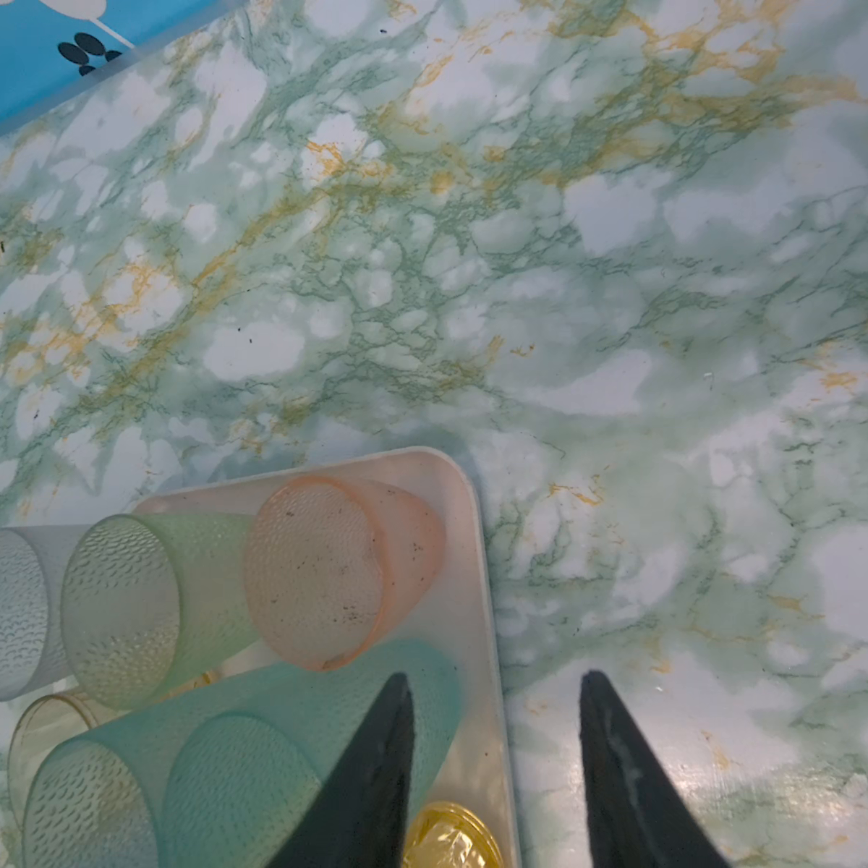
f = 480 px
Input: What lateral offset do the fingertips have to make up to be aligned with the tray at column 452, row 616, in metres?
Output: Left by 0.019m
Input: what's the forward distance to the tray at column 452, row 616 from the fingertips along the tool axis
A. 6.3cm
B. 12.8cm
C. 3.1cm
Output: B.
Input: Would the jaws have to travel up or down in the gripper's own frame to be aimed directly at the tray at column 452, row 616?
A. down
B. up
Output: A.
